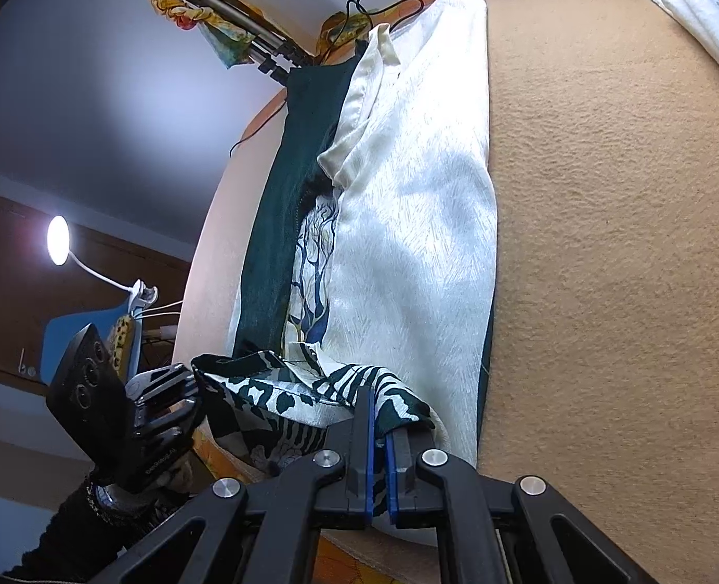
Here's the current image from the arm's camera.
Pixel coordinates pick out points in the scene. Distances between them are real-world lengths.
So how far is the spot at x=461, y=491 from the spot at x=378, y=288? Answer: 11.6 cm
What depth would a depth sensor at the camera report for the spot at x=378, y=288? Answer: 16.5 cm
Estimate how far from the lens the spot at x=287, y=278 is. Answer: 24.4 cm
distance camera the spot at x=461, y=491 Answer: 5.9 cm
